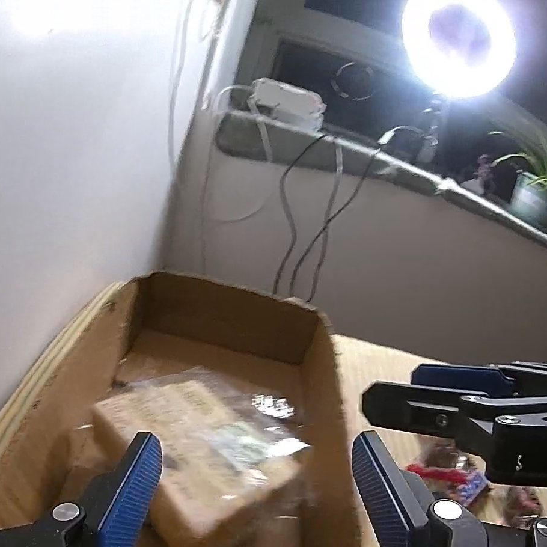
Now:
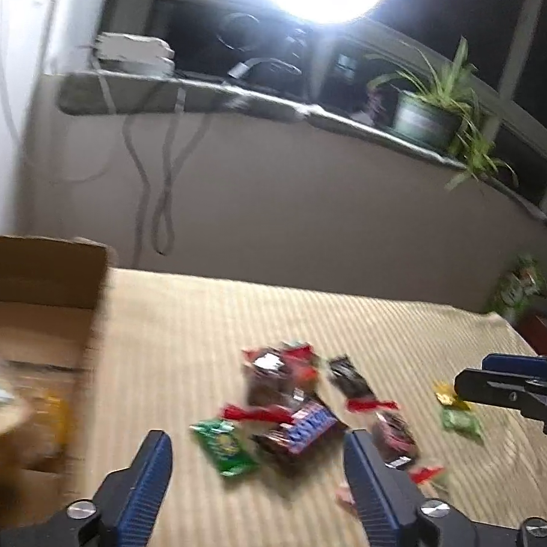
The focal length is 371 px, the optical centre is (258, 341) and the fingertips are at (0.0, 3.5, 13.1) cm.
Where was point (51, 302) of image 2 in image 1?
[249, 350]
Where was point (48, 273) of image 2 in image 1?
[254, 324]
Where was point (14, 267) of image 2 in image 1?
[217, 311]
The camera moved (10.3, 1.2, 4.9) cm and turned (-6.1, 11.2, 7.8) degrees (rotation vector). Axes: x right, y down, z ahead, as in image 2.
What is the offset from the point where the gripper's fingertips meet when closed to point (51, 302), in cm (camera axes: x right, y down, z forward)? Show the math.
In image 1: (249, 350)
Lens distortion: too large to triangulate
Estimated depth: about 28.4 cm
Right of the camera: about -17.9 cm
Down from the camera: about -3.4 cm
From the fingertips = (right, down, depth) - fingertips = (-17.9, -3.4, 28.4) - (0.0, 3.5, 13.1) = (-17.9, -6.9, 15.3) cm
Would the fingertips close on that exact spot? no
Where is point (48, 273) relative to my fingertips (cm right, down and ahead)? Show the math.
In image 1: (254, 324)
Lens distortion: too large to triangulate
Estimated depth: about 27.2 cm
Right of the camera: about -17.6 cm
Down from the camera: about -5.7 cm
From the fingertips = (right, down, depth) - fingertips = (-17.6, -5.7, 27.2) - (0.0, 3.5, 13.1) = (-17.6, -9.2, 14.1) cm
Would the fingertips close on that exact spot? no
